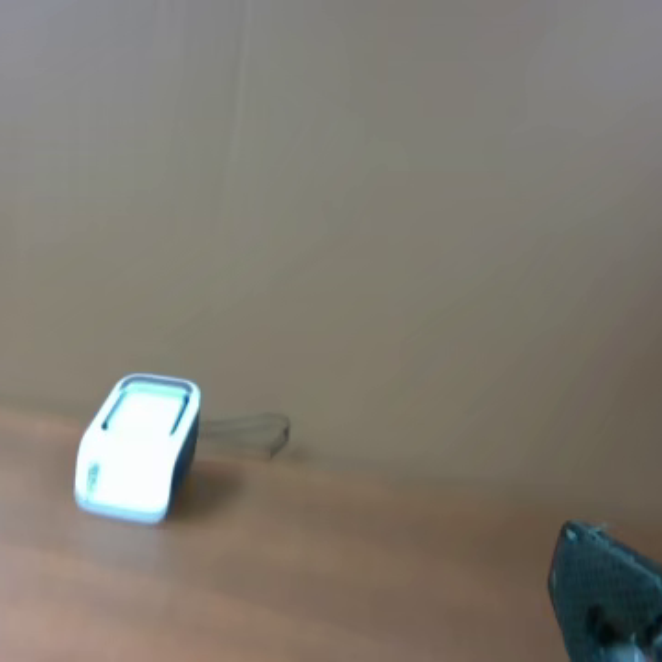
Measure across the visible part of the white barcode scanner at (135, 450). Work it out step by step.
Real span: about 14.7 cm
Edge pixels: (122, 519), (151, 375)
Span in the image = sqrt((151 - 122)^2 + (519 - 375)^2) = 147 px
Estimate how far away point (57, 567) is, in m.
0.46
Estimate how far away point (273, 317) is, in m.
0.65
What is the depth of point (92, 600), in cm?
42.6
